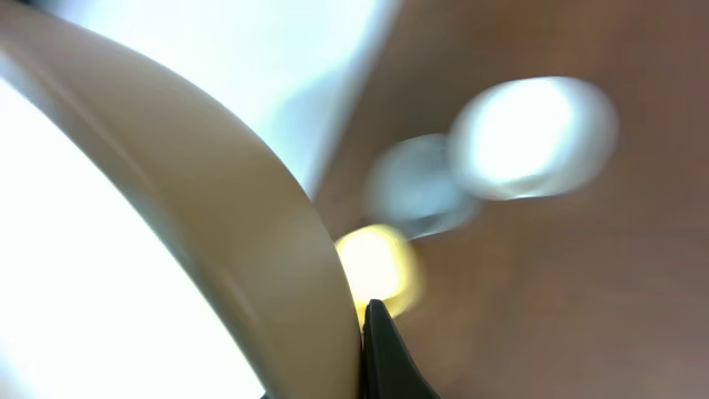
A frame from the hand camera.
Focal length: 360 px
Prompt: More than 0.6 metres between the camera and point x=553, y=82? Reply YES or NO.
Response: NO

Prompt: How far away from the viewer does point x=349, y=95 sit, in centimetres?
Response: 56.4 centimetres

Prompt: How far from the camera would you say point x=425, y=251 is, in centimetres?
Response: 45.1 centimetres

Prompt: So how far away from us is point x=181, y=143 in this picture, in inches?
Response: 2.4 inches

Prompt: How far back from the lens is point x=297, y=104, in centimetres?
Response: 51.8 centimetres

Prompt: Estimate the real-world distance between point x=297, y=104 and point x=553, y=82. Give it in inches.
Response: 12.8 inches

